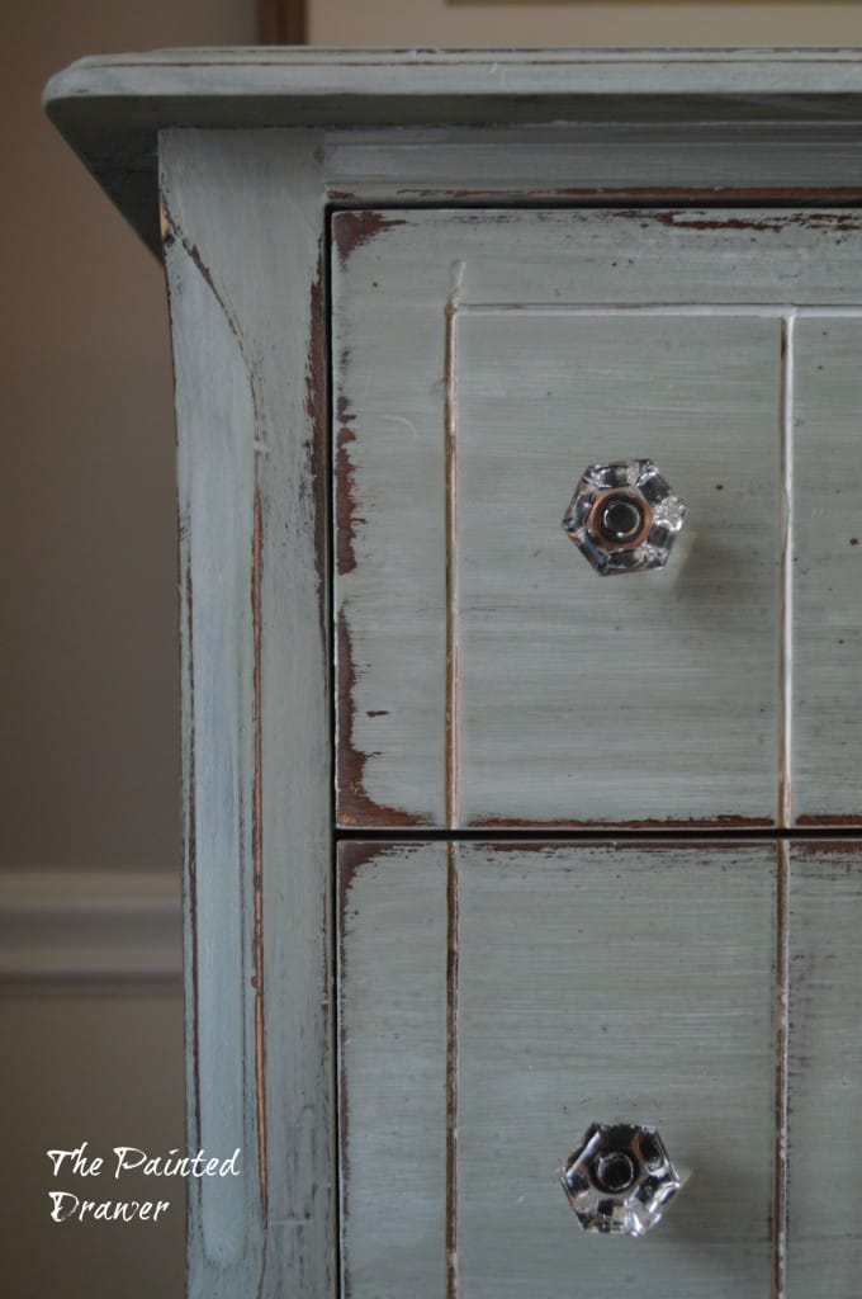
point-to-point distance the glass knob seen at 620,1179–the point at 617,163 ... 268 millimeters
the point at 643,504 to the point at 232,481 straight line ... 109 millimeters
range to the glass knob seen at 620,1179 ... 441 millimeters
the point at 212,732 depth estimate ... 449 millimeters
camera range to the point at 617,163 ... 442 millimeters
